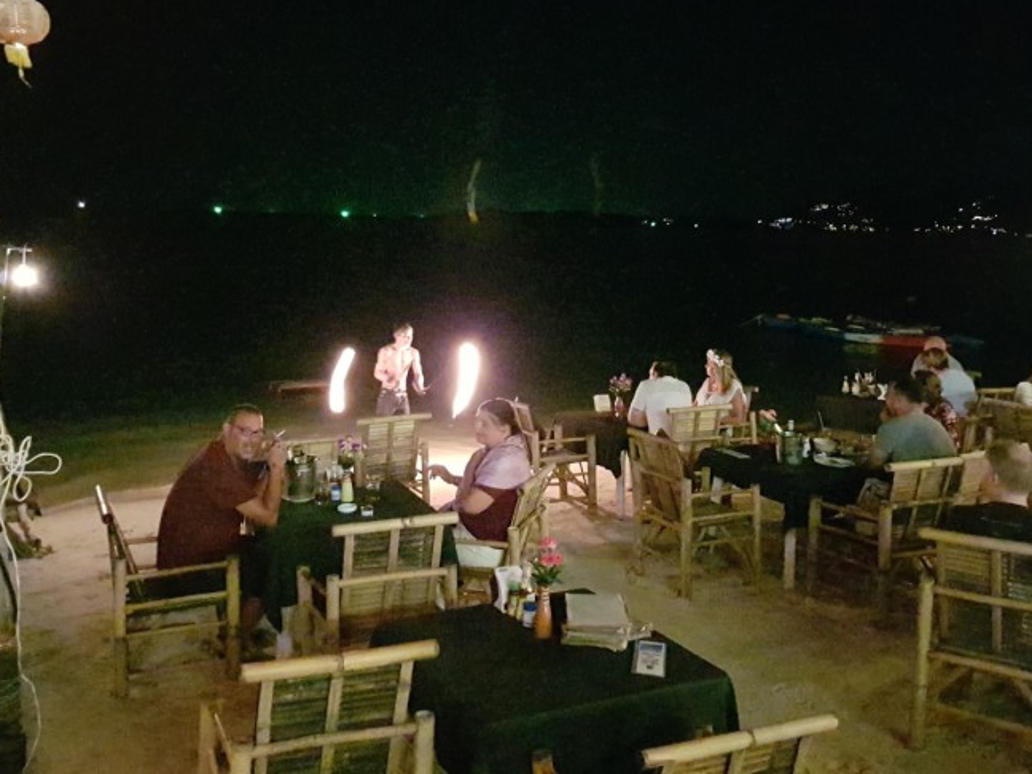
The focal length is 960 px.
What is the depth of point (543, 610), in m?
3.140
